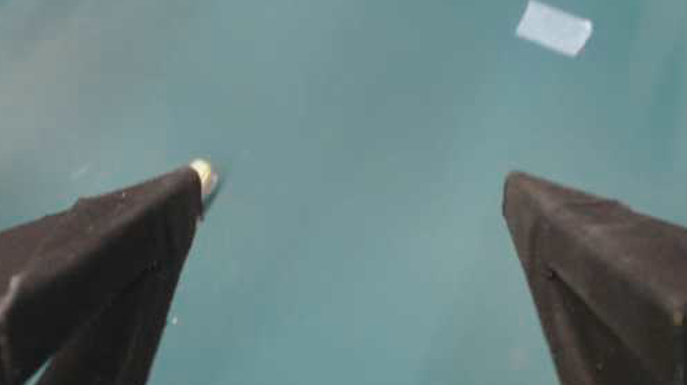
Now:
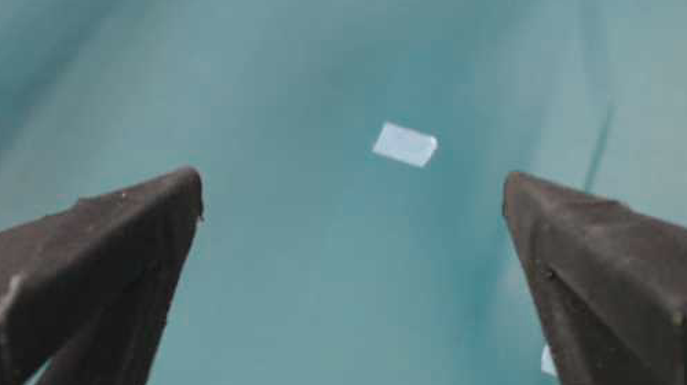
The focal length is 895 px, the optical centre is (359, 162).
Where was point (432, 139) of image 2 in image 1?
[586, 23]
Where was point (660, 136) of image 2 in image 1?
out of view
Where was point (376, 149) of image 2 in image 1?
[520, 30]
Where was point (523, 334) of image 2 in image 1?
out of view
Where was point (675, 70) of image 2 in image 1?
out of view
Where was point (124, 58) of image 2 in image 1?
out of view
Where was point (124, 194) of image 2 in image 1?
on the gripper
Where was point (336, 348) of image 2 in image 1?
[470, 267]
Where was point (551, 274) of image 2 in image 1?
on the gripper
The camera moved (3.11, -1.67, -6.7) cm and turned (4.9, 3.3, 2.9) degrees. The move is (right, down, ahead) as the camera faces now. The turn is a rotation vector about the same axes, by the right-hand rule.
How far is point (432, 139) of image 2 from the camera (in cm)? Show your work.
Match in image 1: (586, 23)
Lens distortion: small
With the camera's turn undone = (586, 23) rotated by (-4.9, -3.3, -2.9) degrees = (525, 92)
Parallax in x = 525 - 432 = 93 px
Pixels from centre = 525 - 359 = 166 px
Depth = (focal length * move right - pixels from centre * move ahead) / parallax = (895 * 3.11 - 166 * (-6.7)) / 93 = (2783.45 - (-1112.2)) / 93 = 3895.65 / 93 = 41.9 cm
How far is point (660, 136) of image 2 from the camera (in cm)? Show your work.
Match in image 1: out of view, so can't triangulate
Depth ≈ 45.7 cm
